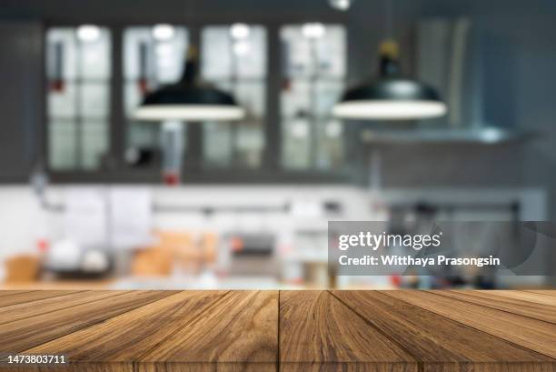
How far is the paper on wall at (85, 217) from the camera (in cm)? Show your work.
Opposite edges: (85, 187), (85, 246)
Physical span ≈ 36.7 cm
Span in the image = 246 − 187 = 59 px
Focal length ≈ 670 px
Depth = focal length × physical span ÷ span in the image = 670 × 36.7 ÷ 59 = 416.8 cm
